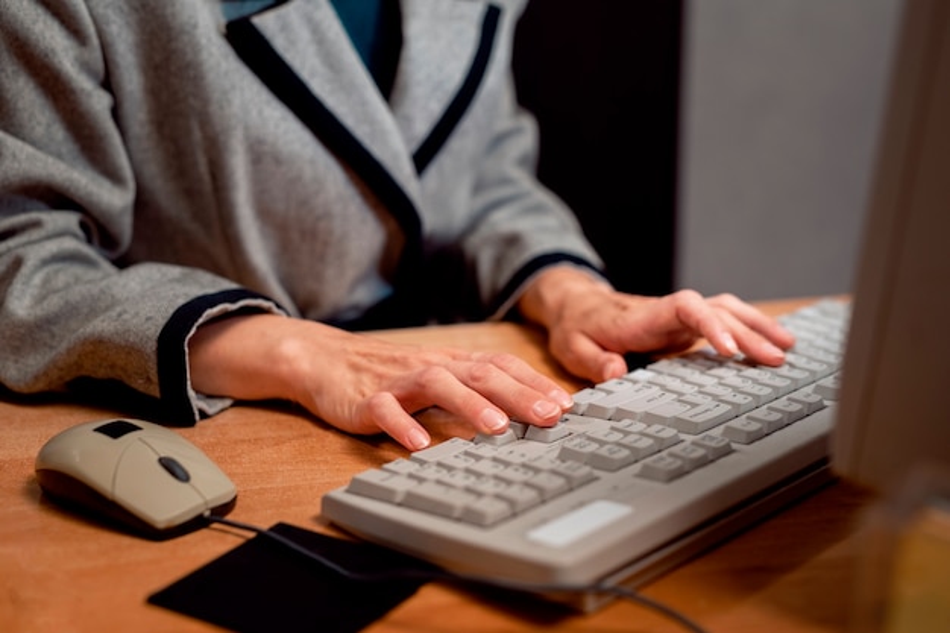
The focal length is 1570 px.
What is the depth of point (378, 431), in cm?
92.0
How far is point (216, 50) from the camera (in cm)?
108.2
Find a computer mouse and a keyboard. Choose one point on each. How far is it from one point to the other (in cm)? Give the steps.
Computer mouse: at (134, 477), depth ≈ 79.5 cm
Keyboard: at (618, 469), depth ≈ 79.5 cm
Difference in the image plane ≈ 24.5 cm
Depth difference = 79.5 - 79.5 = 0.0 cm
Distance = √(difference in the image plane² + depth difference²) = √(24.5² + 0.0²) = 24.5 cm
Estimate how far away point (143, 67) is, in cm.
108.5
